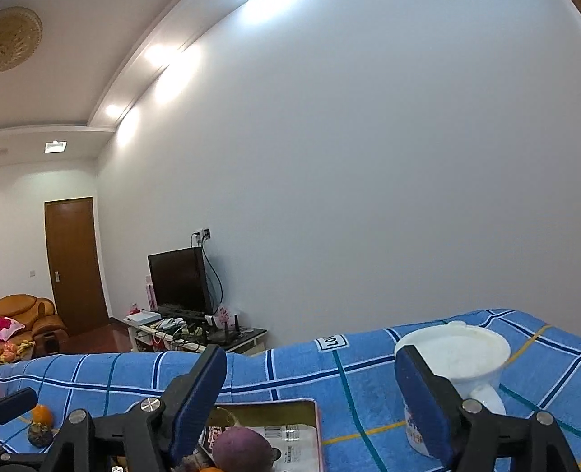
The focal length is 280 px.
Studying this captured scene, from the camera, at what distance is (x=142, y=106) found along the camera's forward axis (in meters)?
2.558

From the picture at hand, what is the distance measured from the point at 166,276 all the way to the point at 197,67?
5.658ft

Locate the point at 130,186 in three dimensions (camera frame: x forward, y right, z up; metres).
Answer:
(2.721, -1.797, 0.615)

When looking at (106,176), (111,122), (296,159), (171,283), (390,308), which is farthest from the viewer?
(106,176)

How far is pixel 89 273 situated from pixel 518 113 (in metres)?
5.018

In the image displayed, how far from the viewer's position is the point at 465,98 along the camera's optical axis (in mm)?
864

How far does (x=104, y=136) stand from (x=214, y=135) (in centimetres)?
274.9

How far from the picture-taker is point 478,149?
0.863 meters

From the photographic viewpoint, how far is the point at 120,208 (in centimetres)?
294.4

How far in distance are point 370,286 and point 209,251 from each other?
113.9cm

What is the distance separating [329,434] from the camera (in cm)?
22.0

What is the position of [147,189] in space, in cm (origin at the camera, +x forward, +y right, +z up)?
(242.2, -138.0, 48.6)

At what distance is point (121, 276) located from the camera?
3098 mm

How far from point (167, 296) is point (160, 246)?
1.710 feet

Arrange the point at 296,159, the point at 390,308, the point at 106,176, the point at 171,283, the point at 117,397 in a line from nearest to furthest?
the point at 117,397, the point at 390,308, the point at 296,159, the point at 171,283, the point at 106,176

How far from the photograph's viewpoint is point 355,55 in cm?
114.1

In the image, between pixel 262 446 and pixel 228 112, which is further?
pixel 228 112

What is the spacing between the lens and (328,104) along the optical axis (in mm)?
1252

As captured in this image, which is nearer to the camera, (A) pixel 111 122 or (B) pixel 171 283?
(B) pixel 171 283

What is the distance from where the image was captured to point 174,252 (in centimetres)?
188.8

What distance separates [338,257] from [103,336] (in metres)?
3.595

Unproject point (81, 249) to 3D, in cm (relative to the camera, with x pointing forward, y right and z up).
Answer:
(346.0, -331.0, -6.8)

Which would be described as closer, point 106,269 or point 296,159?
point 296,159
